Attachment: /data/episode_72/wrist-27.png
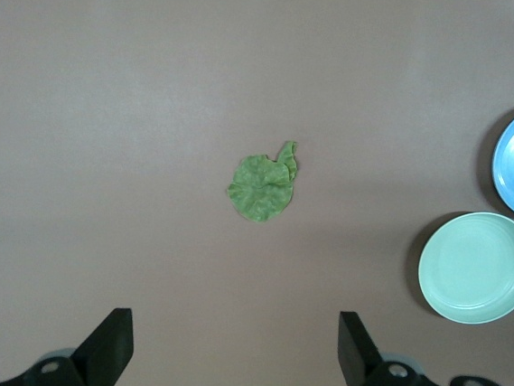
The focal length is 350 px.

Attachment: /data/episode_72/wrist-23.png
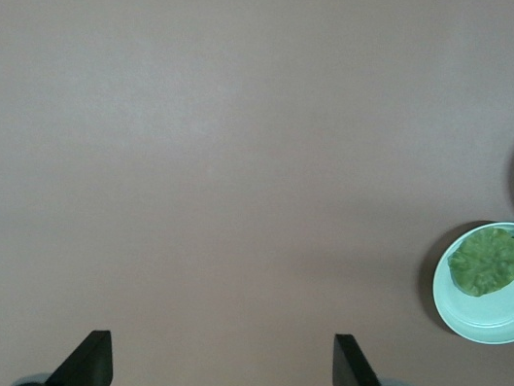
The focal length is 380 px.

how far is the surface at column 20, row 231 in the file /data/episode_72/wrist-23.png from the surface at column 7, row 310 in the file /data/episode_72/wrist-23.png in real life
0.152 m
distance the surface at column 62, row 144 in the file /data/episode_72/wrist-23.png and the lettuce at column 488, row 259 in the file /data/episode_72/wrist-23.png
0.704 m
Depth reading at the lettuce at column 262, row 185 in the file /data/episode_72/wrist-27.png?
0.602 m
